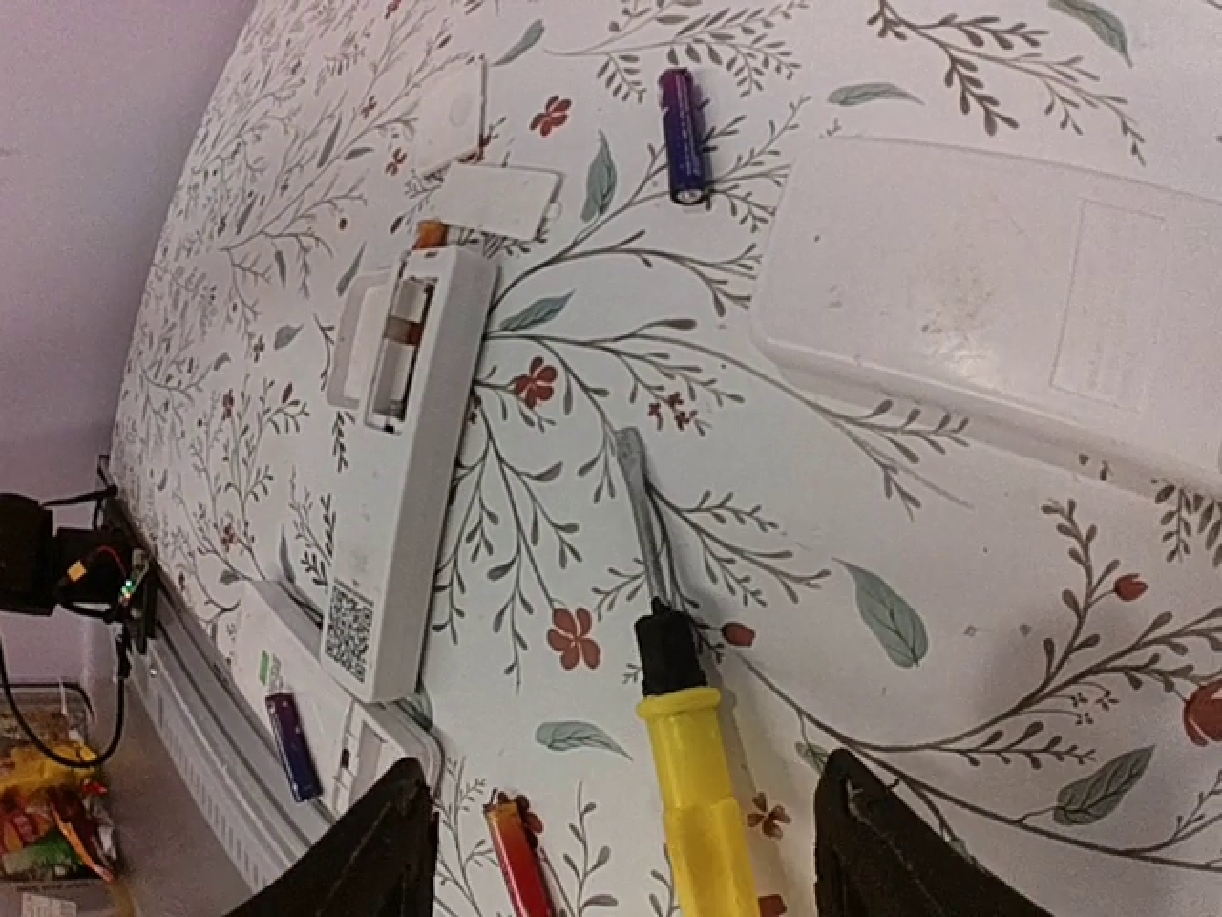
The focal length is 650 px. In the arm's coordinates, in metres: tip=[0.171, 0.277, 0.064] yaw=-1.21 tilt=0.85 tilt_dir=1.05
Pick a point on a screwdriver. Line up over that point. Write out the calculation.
Screwdriver: pixel (701, 816)
Going straight down, the gripper lands at: (764, 716)
Gap right in the image ≈ -0.006 m
Gap up in the image ≈ -0.019 m
Image right, in the arm's axes = (cos(yaw), sin(yaw)) = (cos(-1.21), sin(-1.21)) = (0.353, -0.936)
Image up, in the arm's axes = (-sin(yaw), cos(yaw)) = (0.936, 0.353)
Move = gap right × image right + gap up × image up = -0.006 × (0.353, -0.936) + (-0.019) × (0.936, 0.353) = (-0.020, -0.001) m
Target = tip + move = (0.171, 0.277) + (-0.020, -0.001) = (0.151, 0.276) m
Distance to move = √((-0.020)² + (-0.001)²) = 0.02002 m
Lined up before the move (within 0.02 m)? 0.02002 ≥ 0.02, so no
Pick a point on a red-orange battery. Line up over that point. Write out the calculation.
Red-orange battery: pixel (520, 868)
Going straight down, the gripper lands at: (764, 716)
Gap right in the image ≈ -0.072 m
Gap up in the image ≈ -0.054 m
Image right, in the arm's axes = (cos(yaw), sin(yaw)) = (cos(-1.21), sin(-1.21)) = (0.353, -0.936)
Image up, in the arm's axes = (-sin(yaw), cos(yaw)) = (0.936, 0.353)
Move = gap right × image right + gap up × image up = -0.072 × (0.353, -0.936) + (-0.054) × (0.936, 0.353) = (-0.076, 0.048) m
Target = tip + move = (0.171, 0.277) + (-0.076, 0.048) = (0.095, 0.325) m
Distance to move = √((-0.076)² + 0.048²) = 0.090 m
Lined up before the move (within 0.02 m)? 0.090 ≥ 0.02, so no
